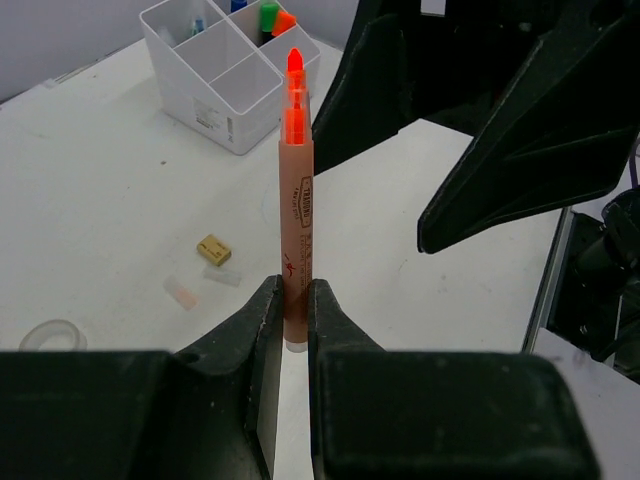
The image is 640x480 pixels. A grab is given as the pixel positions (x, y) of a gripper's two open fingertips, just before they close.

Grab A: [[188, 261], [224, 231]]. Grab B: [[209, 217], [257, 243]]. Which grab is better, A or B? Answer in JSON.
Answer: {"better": "A", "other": "misses"}

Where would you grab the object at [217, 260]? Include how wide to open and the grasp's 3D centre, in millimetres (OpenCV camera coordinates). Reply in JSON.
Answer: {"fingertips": [[198, 265], [228, 241]], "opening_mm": 45, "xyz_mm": [-110, 10, 439]}

